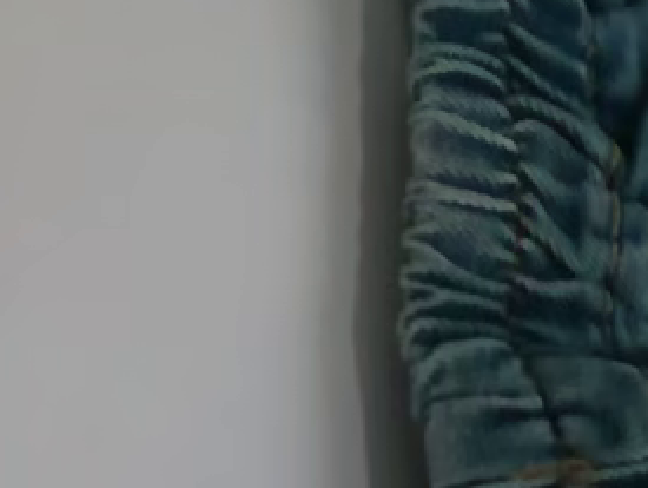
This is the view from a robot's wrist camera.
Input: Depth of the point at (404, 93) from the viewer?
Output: 25.9 cm
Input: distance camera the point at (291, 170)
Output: 23.4 cm
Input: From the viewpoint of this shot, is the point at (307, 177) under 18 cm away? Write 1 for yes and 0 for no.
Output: 0
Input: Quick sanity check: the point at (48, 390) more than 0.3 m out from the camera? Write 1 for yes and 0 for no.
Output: 0
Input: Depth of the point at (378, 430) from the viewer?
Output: 22.9 cm
